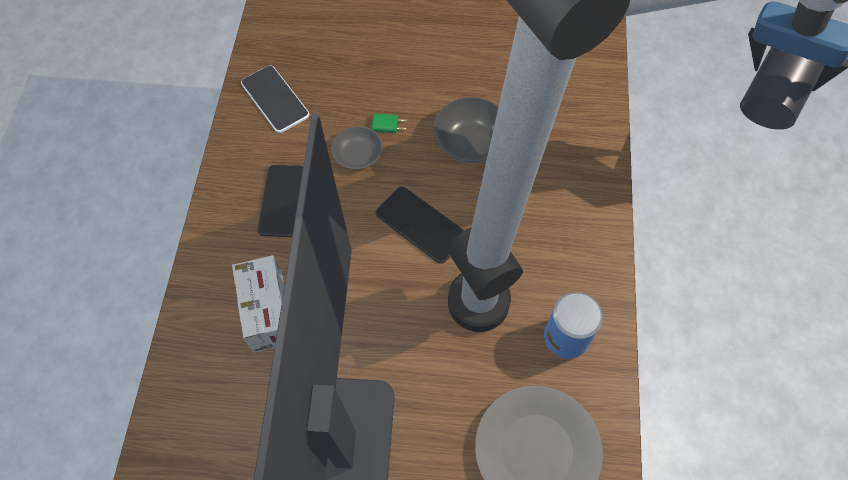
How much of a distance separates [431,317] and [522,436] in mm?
240

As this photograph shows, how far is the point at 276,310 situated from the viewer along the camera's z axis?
1122 mm

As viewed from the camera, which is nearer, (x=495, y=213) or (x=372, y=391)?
(x=495, y=213)

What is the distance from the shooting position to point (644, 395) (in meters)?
1.971

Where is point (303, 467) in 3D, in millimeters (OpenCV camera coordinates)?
(-140, 264, 833)

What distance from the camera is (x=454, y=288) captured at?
1178 millimetres

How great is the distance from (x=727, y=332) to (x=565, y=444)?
1.156 meters

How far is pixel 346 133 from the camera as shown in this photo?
1.338 m

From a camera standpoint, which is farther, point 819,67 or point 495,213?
point 819,67

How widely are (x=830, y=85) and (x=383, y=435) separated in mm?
2130

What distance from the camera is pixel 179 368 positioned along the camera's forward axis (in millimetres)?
1160

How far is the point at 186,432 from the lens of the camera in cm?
111.5

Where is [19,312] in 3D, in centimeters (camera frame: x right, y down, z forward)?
(-118.8, 21.3, 210.4)

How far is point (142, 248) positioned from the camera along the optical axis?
2192mm

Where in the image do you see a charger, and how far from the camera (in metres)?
[386, 123], 1.348 metres

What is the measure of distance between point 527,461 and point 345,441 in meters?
0.288

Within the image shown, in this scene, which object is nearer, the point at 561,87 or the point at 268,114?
the point at 561,87

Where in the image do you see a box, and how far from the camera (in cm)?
(259, 300), 113.0 cm

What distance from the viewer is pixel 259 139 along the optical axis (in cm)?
135.6
